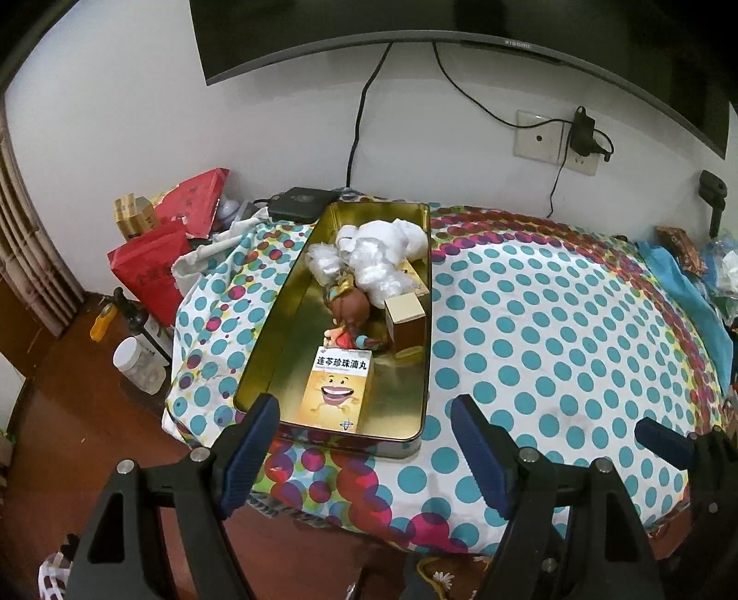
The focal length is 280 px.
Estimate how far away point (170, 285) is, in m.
0.408
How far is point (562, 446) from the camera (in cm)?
20.0
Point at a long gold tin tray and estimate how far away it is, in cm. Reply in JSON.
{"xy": [393, 409], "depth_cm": 25.1}
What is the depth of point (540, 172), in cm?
38.7
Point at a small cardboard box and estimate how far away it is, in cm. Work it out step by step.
Pixel: (339, 375)
Edge pixels: (307, 381), (364, 395)
Size in the image = √((364 − 307)² + (395 − 381)²) = 59 px
True size ≈ 5.0 cm
Depth = focal length × true size / size in the image = 280 × 5.0 / 59 = 23.7 cm
